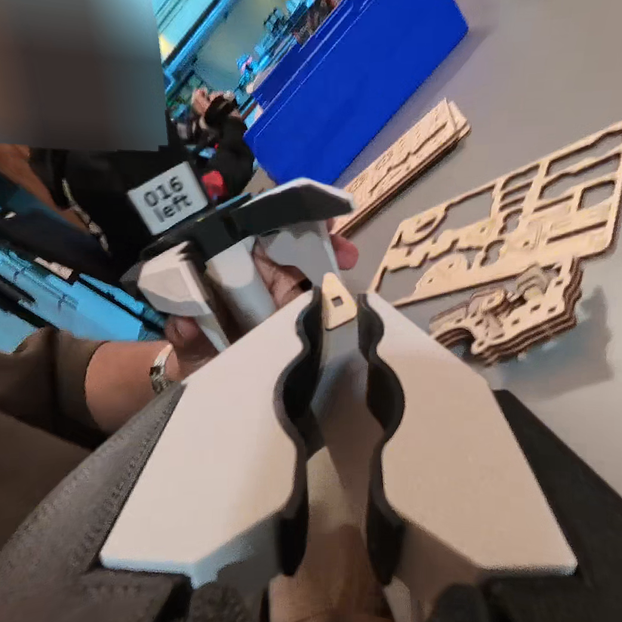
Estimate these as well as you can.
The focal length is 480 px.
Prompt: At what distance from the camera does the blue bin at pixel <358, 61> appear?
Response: 55.4 centimeters, roughly.

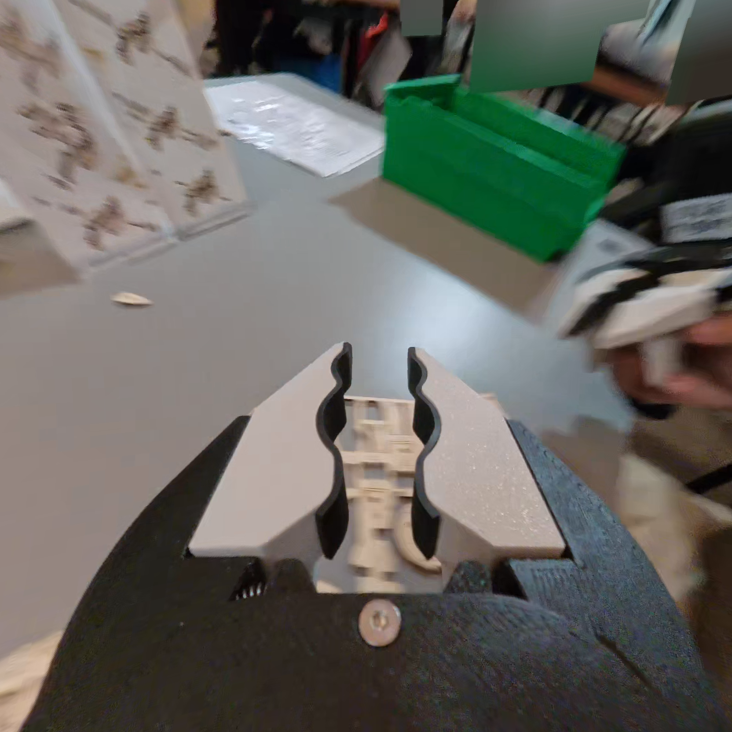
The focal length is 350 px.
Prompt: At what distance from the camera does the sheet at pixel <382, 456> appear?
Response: 23.4 centimeters, roughly.

